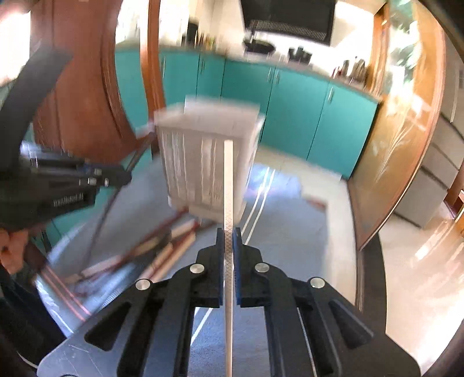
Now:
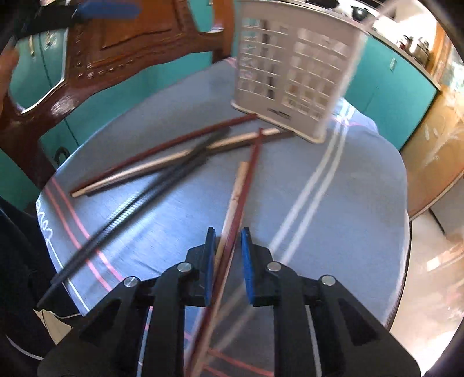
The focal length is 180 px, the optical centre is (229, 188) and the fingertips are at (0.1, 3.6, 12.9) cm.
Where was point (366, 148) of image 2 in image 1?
[280, 212]
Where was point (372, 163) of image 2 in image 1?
[286, 225]
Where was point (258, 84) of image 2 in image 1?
[182, 186]
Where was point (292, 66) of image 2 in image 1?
[202, 167]
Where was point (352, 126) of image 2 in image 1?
[271, 193]
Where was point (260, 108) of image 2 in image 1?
[188, 203]
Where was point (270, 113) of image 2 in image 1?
[195, 205]
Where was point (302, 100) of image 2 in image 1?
[216, 192]
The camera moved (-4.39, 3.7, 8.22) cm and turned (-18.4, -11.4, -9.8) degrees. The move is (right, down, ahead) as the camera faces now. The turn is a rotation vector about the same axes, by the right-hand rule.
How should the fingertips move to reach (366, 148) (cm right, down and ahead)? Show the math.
Same point in image 1: (280, 212)
Lens distortion: too large to triangulate
Depth by eye ≈ 20.3 cm
Right of the camera ≈ 20.2 cm
Down from the camera ≈ -5.9 cm
From the fingertips = (right, down, depth) − fingertips = (20.2, -5.9, 20.3) − (0.1, 3.6, 12.9) = (20.1, -9.5, 7.4) cm
Would closing now pinch that exact spot? no
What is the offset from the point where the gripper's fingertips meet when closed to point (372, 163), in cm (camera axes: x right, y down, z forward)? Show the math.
Same point in image 1: (286, 225)
Lens distortion: too large to triangulate
Depth by eye ≈ 18.8 cm
Right of the camera ≈ 19.9 cm
Down from the camera ≈ -3.5 cm
From the fingertips = (right, down, depth) − fingertips = (19.9, -3.5, 18.8) − (0.1, 3.6, 12.9) = (19.8, -7.1, 5.9) cm
Would closing now pinch that exact spot? no
